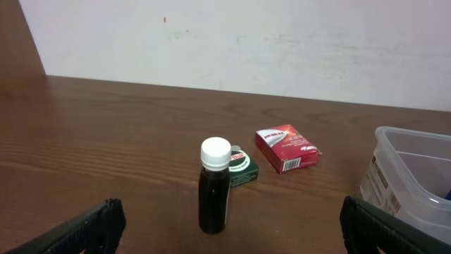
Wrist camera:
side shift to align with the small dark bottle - 1.0 cm to the left
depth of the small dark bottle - 22.2 cm
